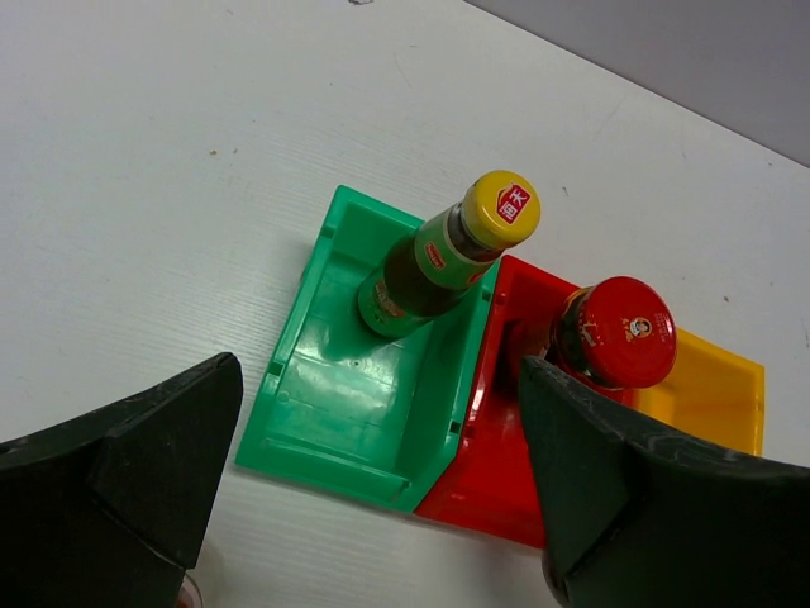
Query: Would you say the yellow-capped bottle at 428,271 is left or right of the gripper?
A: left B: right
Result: B
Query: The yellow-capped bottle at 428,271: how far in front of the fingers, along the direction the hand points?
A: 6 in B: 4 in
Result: B
